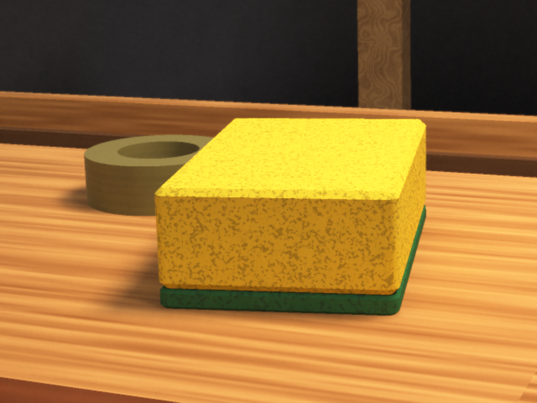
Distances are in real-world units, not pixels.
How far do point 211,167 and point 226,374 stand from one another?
87 mm

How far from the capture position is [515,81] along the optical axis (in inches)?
139.25

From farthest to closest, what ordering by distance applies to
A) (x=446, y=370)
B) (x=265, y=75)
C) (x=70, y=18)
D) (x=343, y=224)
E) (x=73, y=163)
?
(x=70, y=18)
(x=265, y=75)
(x=73, y=163)
(x=343, y=224)
(x=446, y=370)

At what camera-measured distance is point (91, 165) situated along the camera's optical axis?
1.673ft

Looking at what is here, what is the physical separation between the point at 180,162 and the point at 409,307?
0.457 feet

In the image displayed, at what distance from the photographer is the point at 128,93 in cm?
409.0

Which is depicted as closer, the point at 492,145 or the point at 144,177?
the point at 144,177

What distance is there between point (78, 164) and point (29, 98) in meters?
0.233

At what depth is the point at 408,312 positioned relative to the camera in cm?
38.8

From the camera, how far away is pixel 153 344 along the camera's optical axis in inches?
14.52

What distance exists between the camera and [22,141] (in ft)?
2.665

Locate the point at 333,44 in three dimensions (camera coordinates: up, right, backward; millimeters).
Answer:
(437, 180, -3746)

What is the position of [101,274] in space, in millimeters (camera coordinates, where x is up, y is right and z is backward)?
(-24, -53, -432)

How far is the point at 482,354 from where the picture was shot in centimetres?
35.4

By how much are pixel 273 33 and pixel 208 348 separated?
3495 mm

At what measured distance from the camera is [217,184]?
0.392m

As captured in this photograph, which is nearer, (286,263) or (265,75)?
(286,263)
